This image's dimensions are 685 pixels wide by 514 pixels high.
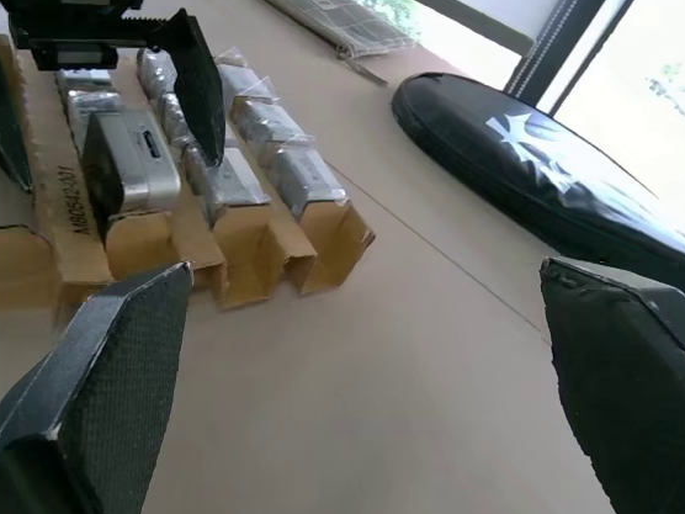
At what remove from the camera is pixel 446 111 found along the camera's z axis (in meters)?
0.40

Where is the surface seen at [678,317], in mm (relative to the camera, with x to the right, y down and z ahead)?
(46, 8, 69)

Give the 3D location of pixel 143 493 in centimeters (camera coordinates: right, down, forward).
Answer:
(-3.0, 3.6, 7.4)

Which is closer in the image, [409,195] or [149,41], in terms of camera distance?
[149,41]

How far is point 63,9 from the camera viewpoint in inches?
7.81

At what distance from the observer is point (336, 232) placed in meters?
0.25

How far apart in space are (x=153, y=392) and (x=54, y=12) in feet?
0.65

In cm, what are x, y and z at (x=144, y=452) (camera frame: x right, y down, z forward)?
(-3.1, 3.0, 7.5)

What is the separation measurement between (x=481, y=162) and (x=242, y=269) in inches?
8.68

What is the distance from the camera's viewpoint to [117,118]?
0.632 ft

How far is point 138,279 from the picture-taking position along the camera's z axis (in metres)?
0.08

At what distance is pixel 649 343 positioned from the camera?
2.68 inches

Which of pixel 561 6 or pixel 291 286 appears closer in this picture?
pixel 291 286

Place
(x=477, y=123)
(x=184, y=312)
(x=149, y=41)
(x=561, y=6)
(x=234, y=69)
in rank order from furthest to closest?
(x=561, y=6) > (x=477, y=123) > (x=234, y=69) > (x=149, y=41) > (x=184, y=312)

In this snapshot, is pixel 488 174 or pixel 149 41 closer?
pixel 149 41

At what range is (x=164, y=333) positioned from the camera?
85 mm

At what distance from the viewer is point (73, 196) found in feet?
0.63

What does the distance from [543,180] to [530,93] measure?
18.55 inches

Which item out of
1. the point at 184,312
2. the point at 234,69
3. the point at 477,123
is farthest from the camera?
the point at 477,123

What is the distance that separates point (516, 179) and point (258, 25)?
322 mm

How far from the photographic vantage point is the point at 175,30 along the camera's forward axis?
0.23m

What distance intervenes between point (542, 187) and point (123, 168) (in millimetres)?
289

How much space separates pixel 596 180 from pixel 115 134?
35.8 cm
